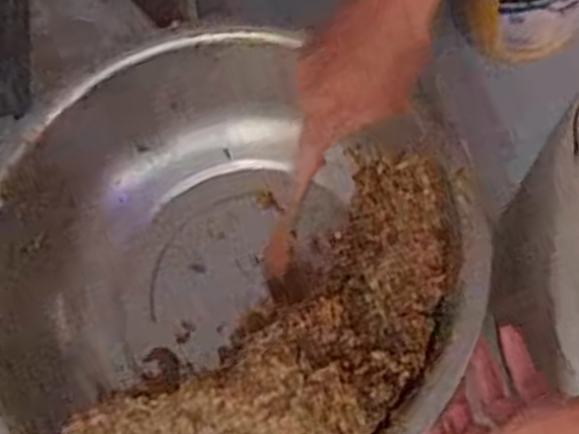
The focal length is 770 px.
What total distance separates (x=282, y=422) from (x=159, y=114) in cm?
28.6

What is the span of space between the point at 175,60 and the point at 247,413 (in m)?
0.30

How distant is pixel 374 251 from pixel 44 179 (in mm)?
271

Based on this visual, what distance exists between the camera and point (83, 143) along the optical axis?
648 millimetres

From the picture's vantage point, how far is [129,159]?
0.67 meters

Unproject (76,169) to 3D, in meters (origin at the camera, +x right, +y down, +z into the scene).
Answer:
(-0.173, -0.039, 0.651)

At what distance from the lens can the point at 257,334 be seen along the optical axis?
0.65m

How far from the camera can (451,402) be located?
0.51 m

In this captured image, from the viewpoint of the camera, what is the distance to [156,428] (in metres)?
0.54

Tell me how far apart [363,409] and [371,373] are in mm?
29

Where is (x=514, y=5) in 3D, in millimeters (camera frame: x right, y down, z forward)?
(395, -371, 1307)

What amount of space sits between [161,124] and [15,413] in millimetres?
259

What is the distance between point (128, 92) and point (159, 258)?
0.482 feet

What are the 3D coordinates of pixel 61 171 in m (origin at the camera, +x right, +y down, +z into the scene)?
(-0.183, -0.037, 0.644)

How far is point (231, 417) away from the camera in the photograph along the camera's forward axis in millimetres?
537

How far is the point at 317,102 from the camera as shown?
1.657 feet

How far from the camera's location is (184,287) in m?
0.68

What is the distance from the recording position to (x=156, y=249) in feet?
2.28
